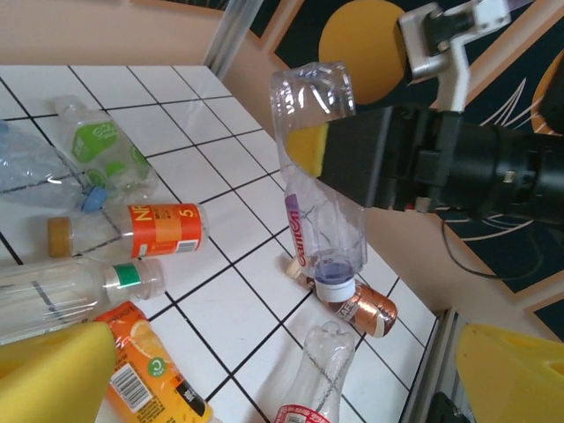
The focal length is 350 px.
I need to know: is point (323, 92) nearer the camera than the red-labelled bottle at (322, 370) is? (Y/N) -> Y
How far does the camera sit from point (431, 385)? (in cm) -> Its depth is about 52.1 cm.
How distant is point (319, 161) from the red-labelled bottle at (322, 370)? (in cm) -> About 30.3 cm.
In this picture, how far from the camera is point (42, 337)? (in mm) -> About 80 mm.
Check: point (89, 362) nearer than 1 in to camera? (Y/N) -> N
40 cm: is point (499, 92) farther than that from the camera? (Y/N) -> Y
